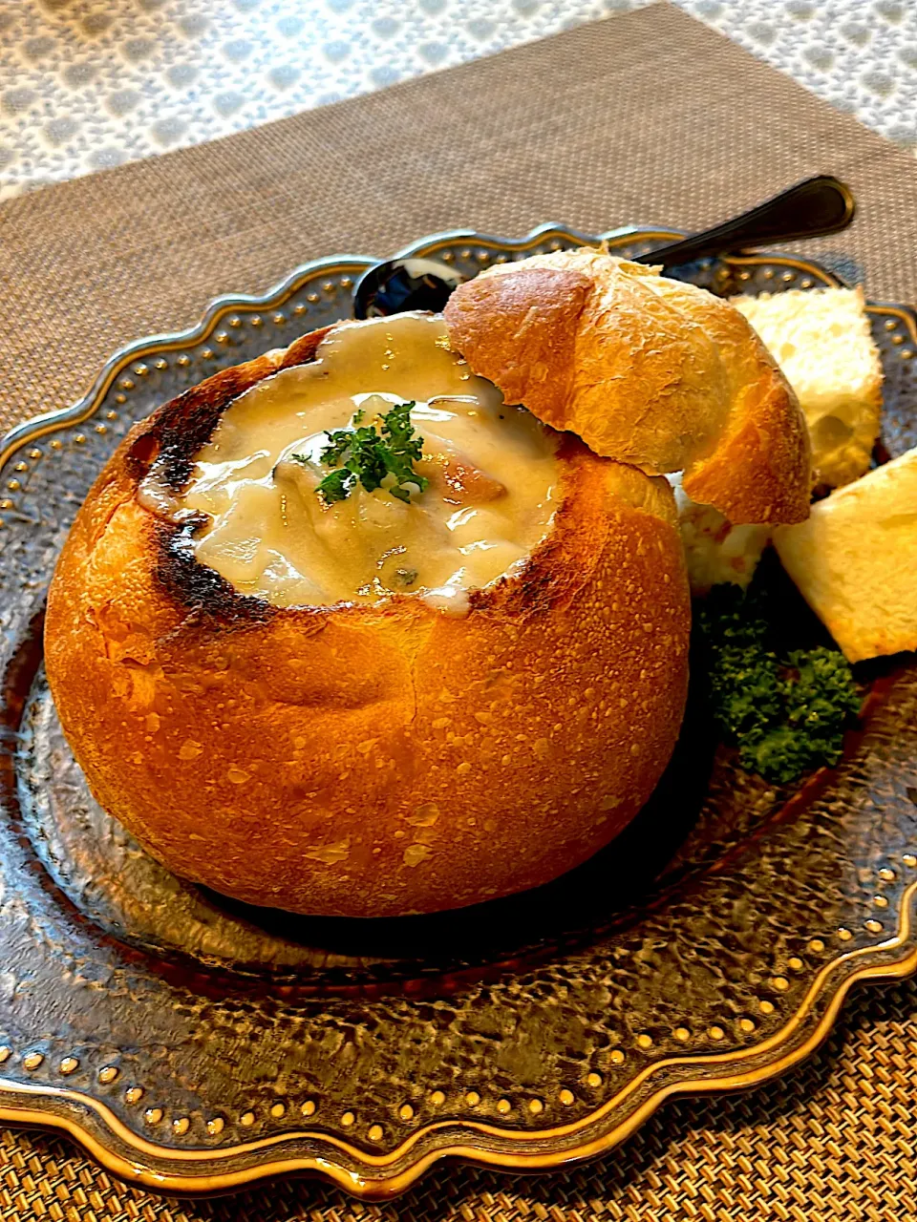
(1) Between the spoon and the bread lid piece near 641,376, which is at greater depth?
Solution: That's the spoon.
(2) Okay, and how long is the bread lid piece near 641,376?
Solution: close to 7.9 cm
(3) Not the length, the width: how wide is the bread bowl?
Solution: roughly 12.1 cm
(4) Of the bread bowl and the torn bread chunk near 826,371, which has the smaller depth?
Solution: The bread bowl sits closer.
